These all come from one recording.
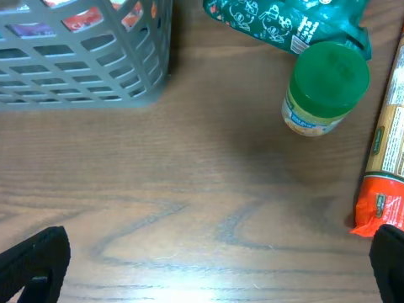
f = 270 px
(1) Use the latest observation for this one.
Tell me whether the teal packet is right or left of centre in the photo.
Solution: right
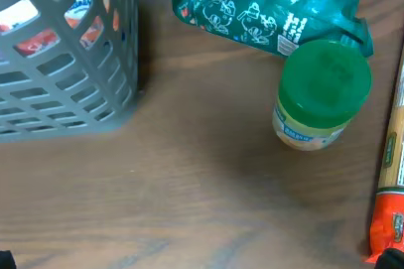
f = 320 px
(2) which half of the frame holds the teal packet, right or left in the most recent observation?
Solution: right
